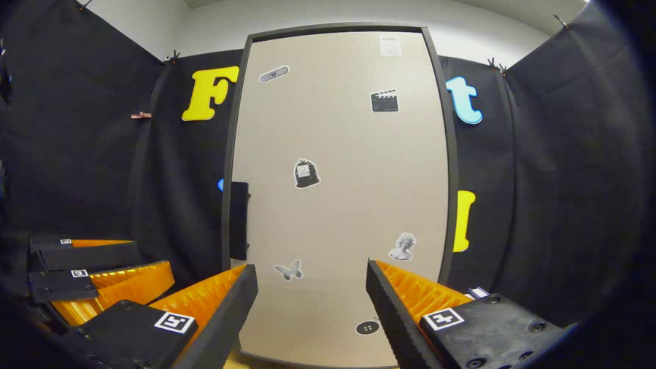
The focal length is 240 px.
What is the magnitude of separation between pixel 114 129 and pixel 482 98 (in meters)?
1.75

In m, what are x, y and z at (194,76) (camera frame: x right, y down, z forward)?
(-0.693, -0.629, 0.958)

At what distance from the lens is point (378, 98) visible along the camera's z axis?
359 millimetres

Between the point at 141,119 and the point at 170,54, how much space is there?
68.4cm

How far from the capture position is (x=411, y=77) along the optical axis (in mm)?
348

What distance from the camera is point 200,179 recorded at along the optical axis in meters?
0.86

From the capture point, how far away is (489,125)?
2.915ft

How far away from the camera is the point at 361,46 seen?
371mm

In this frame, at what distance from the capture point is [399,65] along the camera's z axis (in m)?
0.35

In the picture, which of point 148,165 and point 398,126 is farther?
point 148,165

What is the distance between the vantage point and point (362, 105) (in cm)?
36.4

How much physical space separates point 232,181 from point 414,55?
1.355 ft

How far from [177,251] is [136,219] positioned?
0.26 metres

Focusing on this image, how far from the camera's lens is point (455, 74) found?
92.4 cm

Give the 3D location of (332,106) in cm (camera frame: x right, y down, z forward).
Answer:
(0.9, -14.7, 37.3)

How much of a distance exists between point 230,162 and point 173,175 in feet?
2.19

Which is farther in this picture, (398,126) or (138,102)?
(138,102)

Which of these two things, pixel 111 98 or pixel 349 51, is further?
pixel 111 98

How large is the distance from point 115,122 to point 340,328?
1.20 metres

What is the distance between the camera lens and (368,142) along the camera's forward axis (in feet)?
1.18

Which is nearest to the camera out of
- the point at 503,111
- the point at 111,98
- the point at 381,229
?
the point at 381,229

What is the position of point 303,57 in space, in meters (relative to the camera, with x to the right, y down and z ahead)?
(-0.044, -0.276, 0.391)

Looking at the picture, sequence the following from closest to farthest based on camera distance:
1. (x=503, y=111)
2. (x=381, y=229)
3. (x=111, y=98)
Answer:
(x=381, y=229) → (x=111, y=98) → (x=503, y=111)
